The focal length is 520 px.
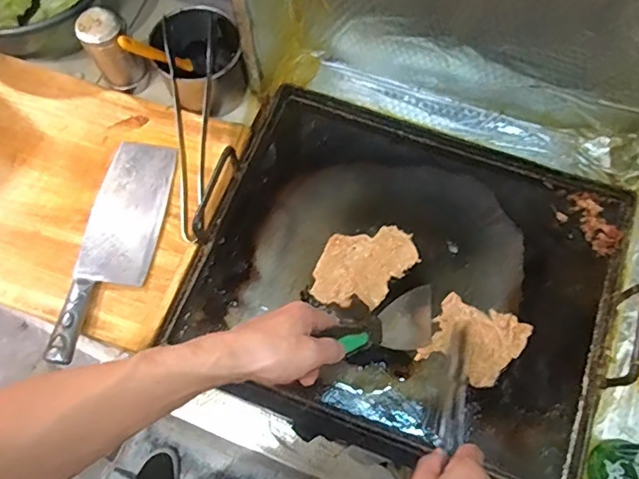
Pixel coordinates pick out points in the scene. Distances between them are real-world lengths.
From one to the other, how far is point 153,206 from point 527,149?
0.498 meters

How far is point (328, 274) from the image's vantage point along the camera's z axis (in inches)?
25.34

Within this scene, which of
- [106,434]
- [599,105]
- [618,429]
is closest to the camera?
[106,434]

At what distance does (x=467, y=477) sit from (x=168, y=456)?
925 mm

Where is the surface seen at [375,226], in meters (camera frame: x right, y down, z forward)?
(0.072, -0.017, 0.666)

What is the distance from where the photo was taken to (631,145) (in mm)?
644

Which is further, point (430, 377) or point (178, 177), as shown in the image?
point (178, 177)

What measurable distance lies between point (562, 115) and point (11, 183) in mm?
716

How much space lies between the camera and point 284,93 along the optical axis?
717 millimetres

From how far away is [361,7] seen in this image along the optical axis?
663mm

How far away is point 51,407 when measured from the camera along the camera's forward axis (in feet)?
1.170

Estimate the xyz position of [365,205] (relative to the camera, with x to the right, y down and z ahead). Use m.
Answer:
(0.059, -0.043, 0.664)

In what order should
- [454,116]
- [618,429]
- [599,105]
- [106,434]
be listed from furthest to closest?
1. [454,116]
2. [599,105]
3. [618,429]
4. [106,434]

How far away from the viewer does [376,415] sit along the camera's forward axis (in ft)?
1.929

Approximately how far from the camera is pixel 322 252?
0.653 meters

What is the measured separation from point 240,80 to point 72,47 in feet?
0.790

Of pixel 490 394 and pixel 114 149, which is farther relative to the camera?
pixel 114 149

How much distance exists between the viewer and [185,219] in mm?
638

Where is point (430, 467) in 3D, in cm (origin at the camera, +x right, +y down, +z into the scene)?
(10.3, 21.1, 47.0)

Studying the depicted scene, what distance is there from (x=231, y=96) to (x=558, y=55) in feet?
1.369

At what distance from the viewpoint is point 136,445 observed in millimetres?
1198

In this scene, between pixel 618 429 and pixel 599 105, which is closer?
pixel 618 429

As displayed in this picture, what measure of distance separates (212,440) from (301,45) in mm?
901
